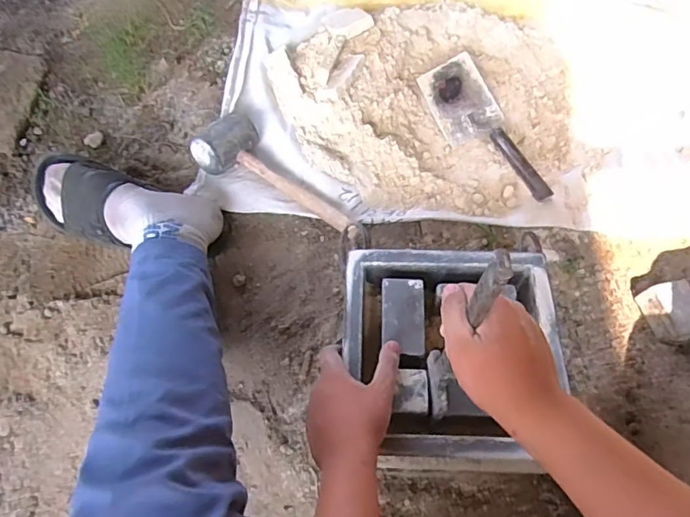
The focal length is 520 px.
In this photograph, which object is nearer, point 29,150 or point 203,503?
point 203,503

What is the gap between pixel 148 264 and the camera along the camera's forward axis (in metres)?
0.628

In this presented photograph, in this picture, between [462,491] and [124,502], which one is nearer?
[124,502]

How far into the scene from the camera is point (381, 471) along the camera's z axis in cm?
64.1

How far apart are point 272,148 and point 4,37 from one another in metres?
0.545

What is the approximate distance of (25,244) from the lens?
791 mm

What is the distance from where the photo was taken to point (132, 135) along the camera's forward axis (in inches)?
35.12

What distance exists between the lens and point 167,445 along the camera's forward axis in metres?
0.438

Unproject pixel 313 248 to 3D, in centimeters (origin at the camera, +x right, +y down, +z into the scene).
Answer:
(-4.7, -1.5, 79.0)

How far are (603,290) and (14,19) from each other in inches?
44.28

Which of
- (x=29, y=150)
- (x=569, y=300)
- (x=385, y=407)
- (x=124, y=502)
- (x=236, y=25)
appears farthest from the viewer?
(x=236, y=25)

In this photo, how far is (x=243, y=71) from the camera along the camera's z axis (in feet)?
3.022

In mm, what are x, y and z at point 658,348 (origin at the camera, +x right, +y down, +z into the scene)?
(428, 123, 713)

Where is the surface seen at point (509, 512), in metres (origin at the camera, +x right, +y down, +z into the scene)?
(0.195, 0.300, 0.618)

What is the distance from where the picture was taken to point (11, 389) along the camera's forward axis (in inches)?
27.82

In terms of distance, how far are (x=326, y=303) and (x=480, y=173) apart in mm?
322

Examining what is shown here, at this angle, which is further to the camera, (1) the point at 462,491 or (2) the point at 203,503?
(1) the point at 462,491

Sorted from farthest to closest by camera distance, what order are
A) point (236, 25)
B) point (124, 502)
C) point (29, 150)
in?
point (236, 25) → point (29, 150) → point (124, 502)

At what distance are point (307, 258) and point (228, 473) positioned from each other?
1.179 ft

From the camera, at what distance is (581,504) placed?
0.360 meters

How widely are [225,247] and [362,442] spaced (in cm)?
42.4

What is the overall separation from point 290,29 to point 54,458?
0.786m

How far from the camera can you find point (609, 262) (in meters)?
0.774
